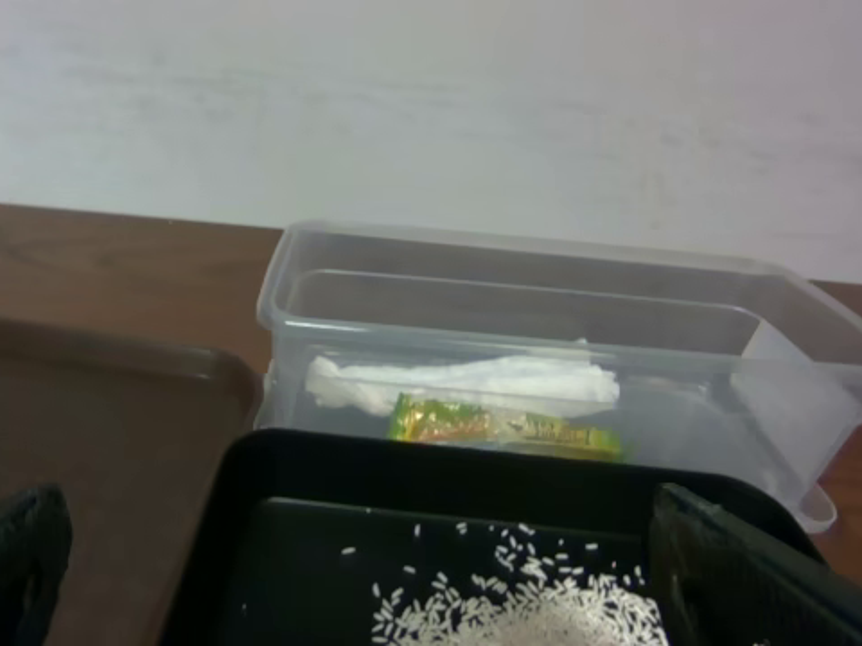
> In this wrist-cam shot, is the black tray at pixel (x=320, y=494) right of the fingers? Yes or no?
no
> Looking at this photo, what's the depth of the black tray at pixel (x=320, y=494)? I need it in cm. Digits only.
30.6
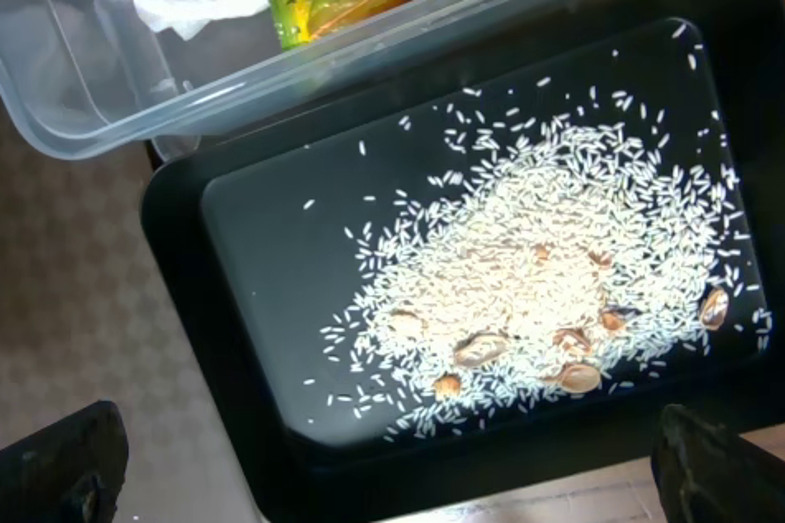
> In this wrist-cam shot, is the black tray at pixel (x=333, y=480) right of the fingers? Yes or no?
no
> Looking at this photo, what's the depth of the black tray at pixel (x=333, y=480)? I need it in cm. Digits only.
28.6
